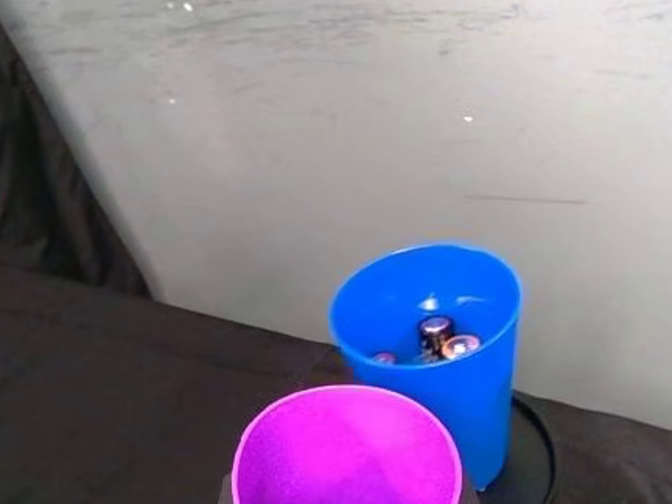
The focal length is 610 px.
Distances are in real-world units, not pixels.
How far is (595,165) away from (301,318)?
0.518 m

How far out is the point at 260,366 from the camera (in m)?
0.457

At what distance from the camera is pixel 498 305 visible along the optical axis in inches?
8.77

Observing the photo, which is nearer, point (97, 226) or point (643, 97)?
point (643, 97)

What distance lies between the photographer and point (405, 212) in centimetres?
74.0

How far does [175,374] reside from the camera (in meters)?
0.470

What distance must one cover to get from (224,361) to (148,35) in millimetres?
493

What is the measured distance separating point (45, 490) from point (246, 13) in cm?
52.2

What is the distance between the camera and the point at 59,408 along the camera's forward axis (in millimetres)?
465

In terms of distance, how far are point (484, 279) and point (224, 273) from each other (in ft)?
2.655

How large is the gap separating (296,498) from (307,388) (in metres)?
0.275

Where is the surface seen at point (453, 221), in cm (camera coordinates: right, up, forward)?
(13.3, 3.4, 71.4)

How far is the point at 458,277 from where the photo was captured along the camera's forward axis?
24.0 cm

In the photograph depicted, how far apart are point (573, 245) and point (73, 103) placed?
0.740m

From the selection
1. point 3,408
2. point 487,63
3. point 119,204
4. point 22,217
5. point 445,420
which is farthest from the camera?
point 119,204

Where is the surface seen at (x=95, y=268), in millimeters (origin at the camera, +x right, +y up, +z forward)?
(-381, -26, 949)

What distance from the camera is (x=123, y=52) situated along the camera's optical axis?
813mm

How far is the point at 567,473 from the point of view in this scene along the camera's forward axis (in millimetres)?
329

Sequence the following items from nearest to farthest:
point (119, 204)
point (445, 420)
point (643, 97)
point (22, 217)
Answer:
point (445, 420)
point (643, 97)
point (22, 217)
point (119, 204)

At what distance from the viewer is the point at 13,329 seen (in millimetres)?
575

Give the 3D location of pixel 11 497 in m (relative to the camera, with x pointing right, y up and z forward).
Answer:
(-0.225, -0.170, 0.399)

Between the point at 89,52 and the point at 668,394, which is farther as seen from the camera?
the point at 89,52

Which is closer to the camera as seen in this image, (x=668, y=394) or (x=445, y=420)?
(x=445, y=420)
